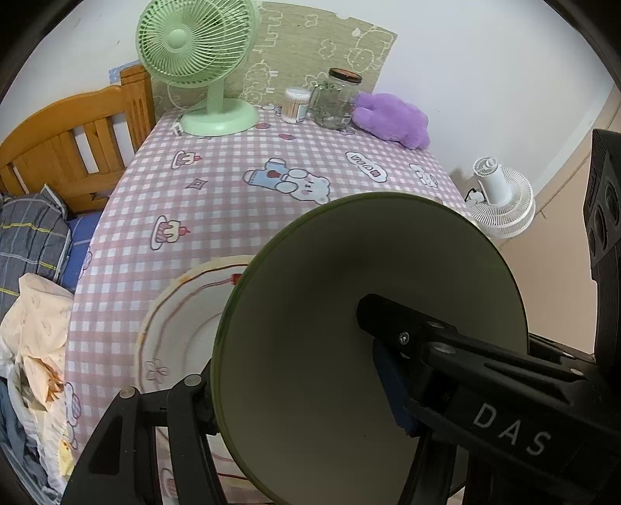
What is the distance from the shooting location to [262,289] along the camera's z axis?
7.4 centimetres

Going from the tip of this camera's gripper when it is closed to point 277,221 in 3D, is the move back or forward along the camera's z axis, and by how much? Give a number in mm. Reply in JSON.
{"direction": "forward", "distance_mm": 168}

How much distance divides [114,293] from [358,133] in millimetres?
559

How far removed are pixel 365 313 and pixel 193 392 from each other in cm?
8.2

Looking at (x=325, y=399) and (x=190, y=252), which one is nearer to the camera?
(x=325, y=399)

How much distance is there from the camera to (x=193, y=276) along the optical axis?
0.619ft

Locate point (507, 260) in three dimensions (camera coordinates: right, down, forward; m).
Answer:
(1.069, -0.058, 0.996)

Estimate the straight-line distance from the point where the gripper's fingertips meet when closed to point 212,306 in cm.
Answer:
10.4

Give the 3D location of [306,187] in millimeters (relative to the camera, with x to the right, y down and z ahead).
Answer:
(-11, -127, 345)

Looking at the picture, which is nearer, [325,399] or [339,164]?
[325,399]

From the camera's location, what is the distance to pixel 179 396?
6.3cm

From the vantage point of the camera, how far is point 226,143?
1.188 ft

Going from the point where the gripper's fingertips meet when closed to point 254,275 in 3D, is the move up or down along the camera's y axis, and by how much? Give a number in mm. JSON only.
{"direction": "up", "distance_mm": 34}

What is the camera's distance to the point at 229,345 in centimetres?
6.3

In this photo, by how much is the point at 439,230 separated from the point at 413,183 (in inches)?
15.93

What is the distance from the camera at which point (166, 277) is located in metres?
0.227

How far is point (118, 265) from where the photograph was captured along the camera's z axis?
0.214 metres

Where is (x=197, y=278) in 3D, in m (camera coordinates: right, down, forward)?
(-0.098, 0.006, 0.185)

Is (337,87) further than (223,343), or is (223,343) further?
(337,87)

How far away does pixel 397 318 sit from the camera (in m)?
0.092

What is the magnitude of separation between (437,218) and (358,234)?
3.5 centimetres

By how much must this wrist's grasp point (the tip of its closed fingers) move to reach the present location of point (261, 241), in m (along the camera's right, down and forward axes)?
(-0.061, -0.070, 0.148)

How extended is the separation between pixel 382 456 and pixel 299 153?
43.0cm

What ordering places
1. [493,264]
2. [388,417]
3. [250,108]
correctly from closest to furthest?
[493,264]
[388,417]
[250,108]

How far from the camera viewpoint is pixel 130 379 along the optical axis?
0.165m

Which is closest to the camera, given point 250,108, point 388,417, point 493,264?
point 493,264

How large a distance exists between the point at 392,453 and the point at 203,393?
0.096 meters
